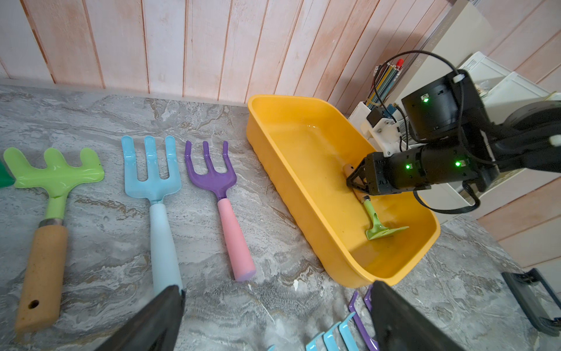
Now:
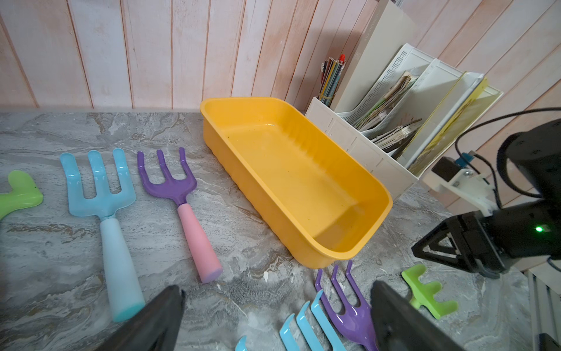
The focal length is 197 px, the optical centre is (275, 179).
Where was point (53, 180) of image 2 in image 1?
[113, 158]
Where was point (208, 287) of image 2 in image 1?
[240, 285]
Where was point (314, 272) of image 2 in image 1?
[345, 290]
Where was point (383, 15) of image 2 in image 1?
[459, 17]
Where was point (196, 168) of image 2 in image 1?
[237, 163]
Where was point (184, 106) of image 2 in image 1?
[229, 99]
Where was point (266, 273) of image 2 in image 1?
[296, 281]
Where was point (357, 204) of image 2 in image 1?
[396, 224]
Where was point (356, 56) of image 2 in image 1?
[416, 62]
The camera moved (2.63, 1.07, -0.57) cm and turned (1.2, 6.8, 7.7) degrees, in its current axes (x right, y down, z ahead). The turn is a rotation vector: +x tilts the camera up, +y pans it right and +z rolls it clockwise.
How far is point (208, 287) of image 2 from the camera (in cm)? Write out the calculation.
In image 1: (240, 285)
Lens distortion: small, but non-square pixels can throw off triangulation
Depth ~ 22.9 cm
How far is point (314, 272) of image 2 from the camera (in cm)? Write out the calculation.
In image 1: (345, 290)
Lens distortion: small, but non-square pixels can throw off triangulation
Depth ~ 28.9 cm
